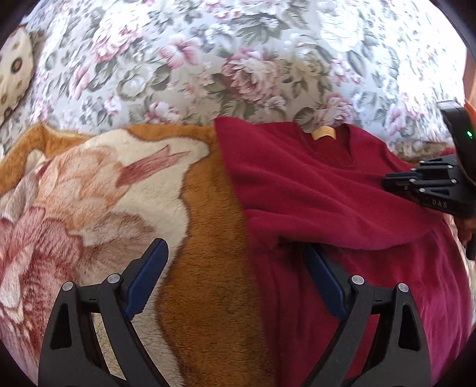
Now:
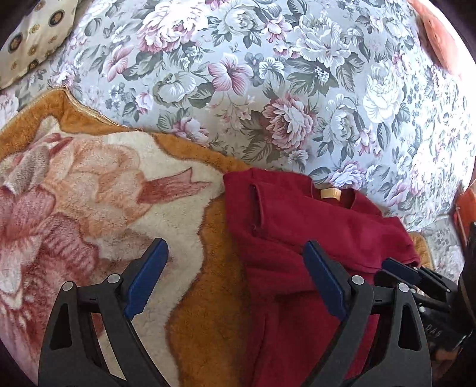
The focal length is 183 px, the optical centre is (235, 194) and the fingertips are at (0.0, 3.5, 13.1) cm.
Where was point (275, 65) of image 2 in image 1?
[221, 29]
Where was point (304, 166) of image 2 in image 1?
[284, 112]
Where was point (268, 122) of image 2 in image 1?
[231, 79]
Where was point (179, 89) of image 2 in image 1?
[139, 81]
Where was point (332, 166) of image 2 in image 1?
[314, 104]
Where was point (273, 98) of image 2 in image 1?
[228, 56]
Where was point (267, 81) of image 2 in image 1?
[217, 44]
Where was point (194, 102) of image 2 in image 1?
[156, 87]
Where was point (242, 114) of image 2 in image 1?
[204, 81]
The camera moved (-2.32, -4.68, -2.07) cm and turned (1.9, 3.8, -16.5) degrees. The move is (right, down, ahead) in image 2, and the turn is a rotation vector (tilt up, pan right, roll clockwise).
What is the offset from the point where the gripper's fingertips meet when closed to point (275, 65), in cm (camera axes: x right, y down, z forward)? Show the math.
Match in image 1: (221, 29)
Lens distortion: too large to triangulate
Depth: about 21.6 cm
Right of the camera: about 5.9 cm
Down from the camera: about -18.8 cm
Offset = (right, down, depth) - fingertips = (5.9, -18.8, 21.6) - (0.0, 3.5, 13.1) = (5.9, -22.3, 8.5) cm
Between the fingers? no
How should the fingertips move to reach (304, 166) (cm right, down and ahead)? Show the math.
Match in image 1: (284, 112)
Lens distortion: too large to triangulate
Depth: about 28.2 cm
Right of the camera: about 11.2 cm
Down from the camera: about -4.5 cm
Offset = (right, down, depth) - fingertips = (11.2, -4.5, 28.2) - (0.0, 3.5, 13.1) = (11.2, -8.0, 15.1) cm
Between the fingers? no
